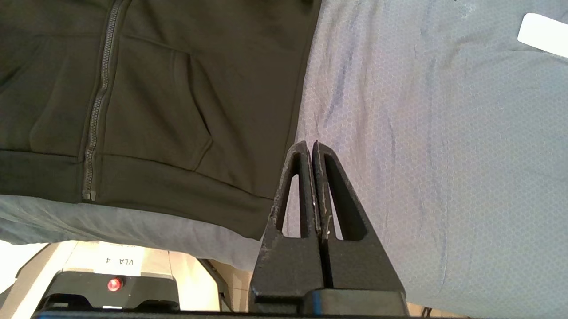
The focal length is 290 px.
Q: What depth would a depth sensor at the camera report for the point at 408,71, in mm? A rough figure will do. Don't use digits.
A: Three hundred seventy-eight millimetres.
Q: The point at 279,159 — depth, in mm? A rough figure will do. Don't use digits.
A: Three hundred thirty-two millimetres.
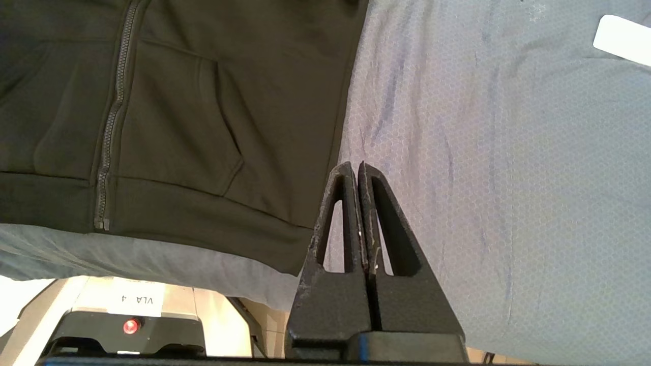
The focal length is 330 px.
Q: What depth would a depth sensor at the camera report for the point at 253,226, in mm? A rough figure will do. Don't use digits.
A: Three hundred twenty-five millimetres.
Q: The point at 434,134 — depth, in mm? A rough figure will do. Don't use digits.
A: Three hundred sixty millimetres.
